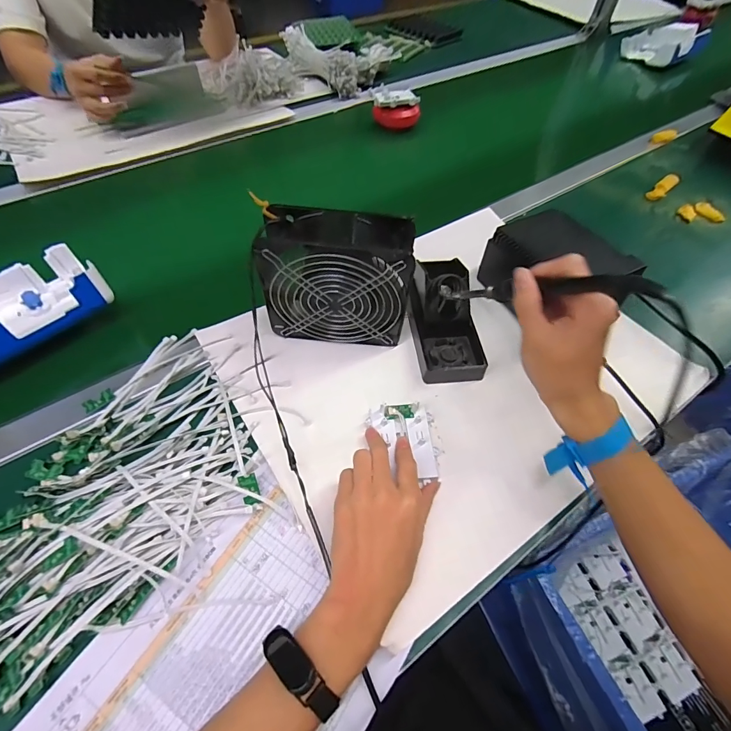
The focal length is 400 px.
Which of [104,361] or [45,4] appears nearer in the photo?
[104,361]

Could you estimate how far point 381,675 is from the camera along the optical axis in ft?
0.99

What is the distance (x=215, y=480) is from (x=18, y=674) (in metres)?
0.18

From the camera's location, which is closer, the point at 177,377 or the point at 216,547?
the point at 216,547

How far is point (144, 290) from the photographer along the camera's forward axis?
2.892ft

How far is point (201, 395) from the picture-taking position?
16.89 inches

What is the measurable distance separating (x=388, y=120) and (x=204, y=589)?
79.4 cm

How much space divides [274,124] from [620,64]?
0.94 m

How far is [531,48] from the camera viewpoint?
1.17 m

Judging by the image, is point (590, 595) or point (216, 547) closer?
point (216, 547)

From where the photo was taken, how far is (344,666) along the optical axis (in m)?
0.27

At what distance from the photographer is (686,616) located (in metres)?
0.32

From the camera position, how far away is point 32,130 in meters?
0.70

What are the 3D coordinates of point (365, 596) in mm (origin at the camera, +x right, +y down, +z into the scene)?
(0, 169, 292)

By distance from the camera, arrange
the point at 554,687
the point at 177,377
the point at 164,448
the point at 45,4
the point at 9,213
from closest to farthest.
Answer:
the point at 164,448, the point at 177,377, the point at 554,687, the point at 9,213, the point at 45,4

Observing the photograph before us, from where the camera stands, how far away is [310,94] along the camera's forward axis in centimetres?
83.1

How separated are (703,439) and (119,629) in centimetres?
75.9

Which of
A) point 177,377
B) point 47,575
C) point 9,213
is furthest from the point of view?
point 9,213

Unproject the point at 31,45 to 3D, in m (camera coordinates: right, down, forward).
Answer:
(-0.661, -0.634, 0.788)

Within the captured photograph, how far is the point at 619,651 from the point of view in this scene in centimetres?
61.7

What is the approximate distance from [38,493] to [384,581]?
317mm

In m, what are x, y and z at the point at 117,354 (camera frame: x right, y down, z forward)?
(-0.343, -0.015, 0.551)

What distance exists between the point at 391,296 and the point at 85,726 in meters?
0.41
